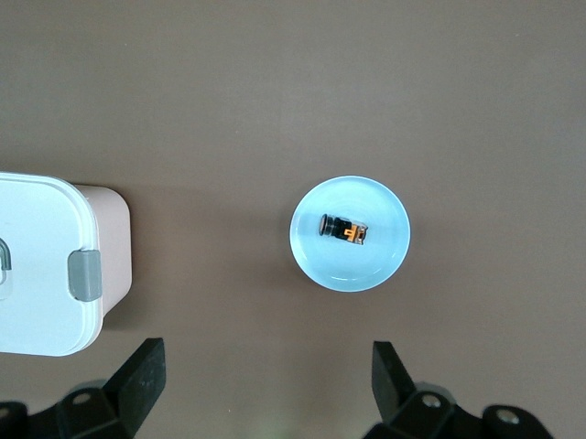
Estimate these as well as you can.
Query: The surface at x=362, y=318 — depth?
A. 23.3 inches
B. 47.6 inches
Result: A. 23.3 inches
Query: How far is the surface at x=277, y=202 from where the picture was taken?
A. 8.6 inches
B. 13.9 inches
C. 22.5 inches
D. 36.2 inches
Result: C. 22.5 inches
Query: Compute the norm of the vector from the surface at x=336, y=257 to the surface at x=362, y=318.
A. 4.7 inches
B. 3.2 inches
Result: A. 4.7 inches
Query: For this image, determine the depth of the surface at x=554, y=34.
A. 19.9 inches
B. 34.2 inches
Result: A. 19.9 inches
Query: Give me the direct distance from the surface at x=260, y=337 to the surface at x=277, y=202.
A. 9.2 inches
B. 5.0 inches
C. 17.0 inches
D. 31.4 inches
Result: A. 9.2 inches
